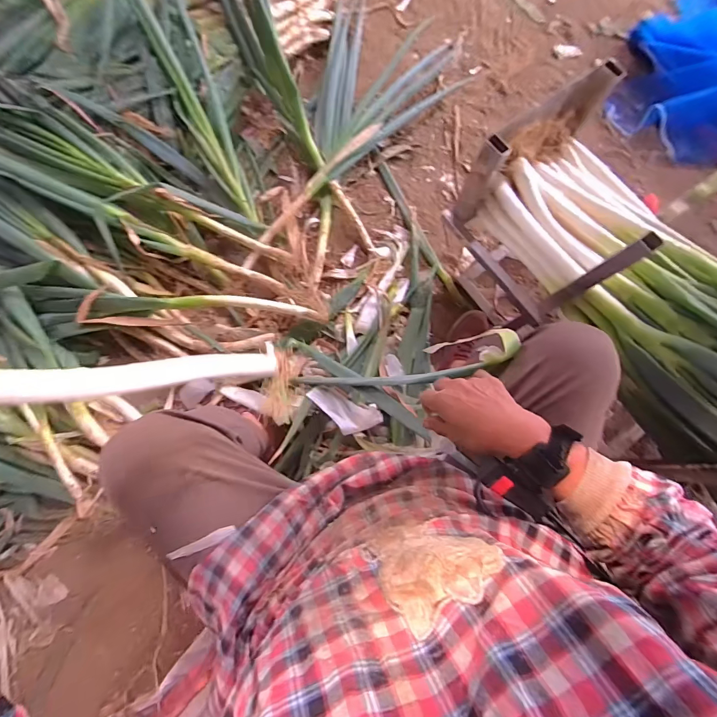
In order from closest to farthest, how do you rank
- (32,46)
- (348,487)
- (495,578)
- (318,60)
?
1. (495,578)
2. (348,487)
3. (32,46)
4. (318,60)

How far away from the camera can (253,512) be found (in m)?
0.41

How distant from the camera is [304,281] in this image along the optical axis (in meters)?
0.85

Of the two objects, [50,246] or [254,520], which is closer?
[254,520]

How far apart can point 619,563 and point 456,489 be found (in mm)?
159

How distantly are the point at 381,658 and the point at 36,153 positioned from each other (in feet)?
3.36

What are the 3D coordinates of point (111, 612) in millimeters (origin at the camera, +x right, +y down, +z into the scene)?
(-490, 503, 744)

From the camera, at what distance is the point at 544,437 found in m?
0.35

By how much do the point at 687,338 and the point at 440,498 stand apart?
43.9 centimetres

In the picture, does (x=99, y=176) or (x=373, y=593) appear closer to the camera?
(x=373, y=593)

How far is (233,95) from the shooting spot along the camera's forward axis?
0.88 metres

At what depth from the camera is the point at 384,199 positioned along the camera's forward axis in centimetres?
92.1

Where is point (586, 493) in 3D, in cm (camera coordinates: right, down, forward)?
(20.5, 12.1, 33.6)

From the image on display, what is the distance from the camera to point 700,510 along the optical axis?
1.010 feet

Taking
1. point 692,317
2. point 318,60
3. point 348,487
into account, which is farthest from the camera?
point 318,60

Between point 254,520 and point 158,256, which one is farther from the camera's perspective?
point 158,256

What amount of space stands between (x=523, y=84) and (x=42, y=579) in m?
1.58

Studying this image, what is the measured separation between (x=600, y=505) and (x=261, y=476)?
34.1 centimetres

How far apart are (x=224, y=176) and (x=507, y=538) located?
88.1 centimetres

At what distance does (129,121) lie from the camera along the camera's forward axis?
792 millimetres

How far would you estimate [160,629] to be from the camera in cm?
71.7

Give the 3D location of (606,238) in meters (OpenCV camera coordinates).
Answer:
(0.380, -0.183, 0.575)

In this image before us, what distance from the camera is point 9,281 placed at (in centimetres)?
70.0
